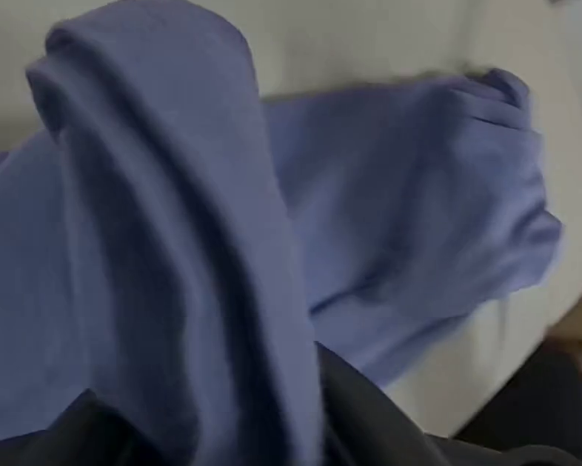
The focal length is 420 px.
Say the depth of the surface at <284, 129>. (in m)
Close to 0.21 m.
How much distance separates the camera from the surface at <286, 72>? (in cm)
Maybe 23 cm.
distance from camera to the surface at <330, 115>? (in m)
Depth: 0.23 m.
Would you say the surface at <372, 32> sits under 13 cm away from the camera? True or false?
False.
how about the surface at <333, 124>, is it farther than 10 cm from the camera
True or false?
True.
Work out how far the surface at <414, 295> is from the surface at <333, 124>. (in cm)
Around 11 cm, point to point.
